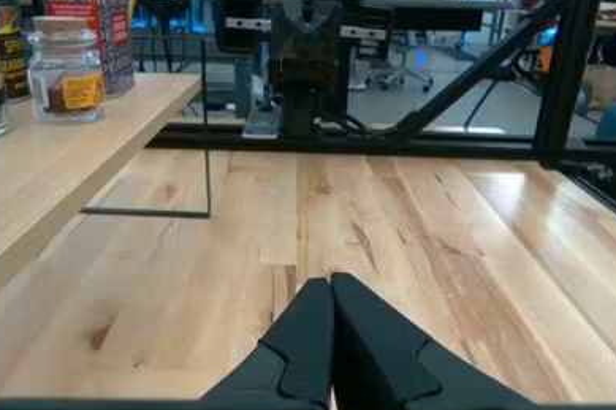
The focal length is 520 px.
Edge to edge, the jar at (x=67, y=75) spans 0.04 meters.
Judging from the image, the jar at (x=67, y=75) is about 0.06 meters long.
The distance between the lens and the jar at (x=67, y=75) is 0.30 meters.
